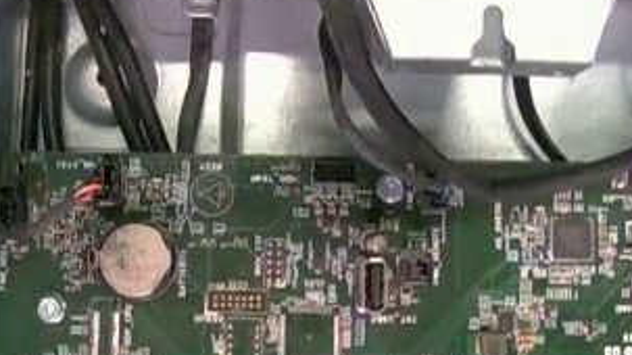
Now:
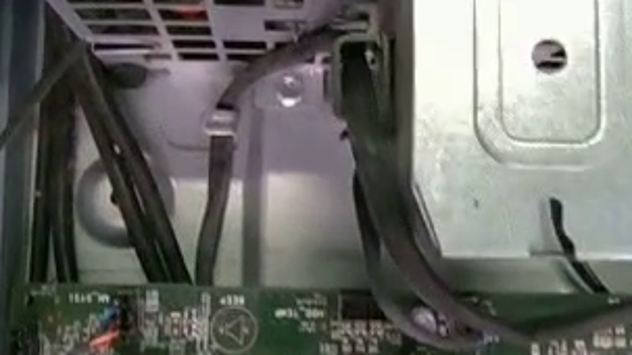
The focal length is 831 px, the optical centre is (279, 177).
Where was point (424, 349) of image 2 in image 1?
[392, 212]
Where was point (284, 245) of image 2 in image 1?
[261, 122]
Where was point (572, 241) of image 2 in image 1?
[513, 44]
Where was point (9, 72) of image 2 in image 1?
out of view
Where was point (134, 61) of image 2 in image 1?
out of view
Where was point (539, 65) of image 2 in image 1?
out of view
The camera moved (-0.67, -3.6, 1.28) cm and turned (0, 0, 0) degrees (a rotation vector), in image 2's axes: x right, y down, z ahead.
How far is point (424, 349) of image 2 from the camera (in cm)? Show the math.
Same point in image 1: (392, 212)
Lens distortion: small
Corrected for the turn = (392, 212) rotated by (0, 0, 0) degrees = (392, 212)
Parallax in y = 212 − 349 = -137 px
Pixels from centre = 212 − 177 = 35 px
Depth = (focal length × move down − pixels from centre × move ahead) / parallax = (831 × (-3.6) − 35 × 1.28) / (-137) = (-2991.6 − 44.8) / (-137) = -3036.4 / (-137) = 22.2 cm
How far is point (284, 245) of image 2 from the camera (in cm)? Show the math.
Same point in image 1: (261, 122)
Lens distortion: small
Corrected for the turn = (261, 122) rotated by (0, 0, 0) degrees = (261, 122)
Parallax in y = 122 − 245 = -123 px
Pixels from centre = 122 − 177 = -55 px
Depth = (focal length × move down − pixels from centre × move ahead) / parallax = (831 × (-3.6) − (-55) × 1.28) / (-123) = (-2991.6 − (-70.4)) / (-123) = -2921.2 / (-123) = 23.7 cm
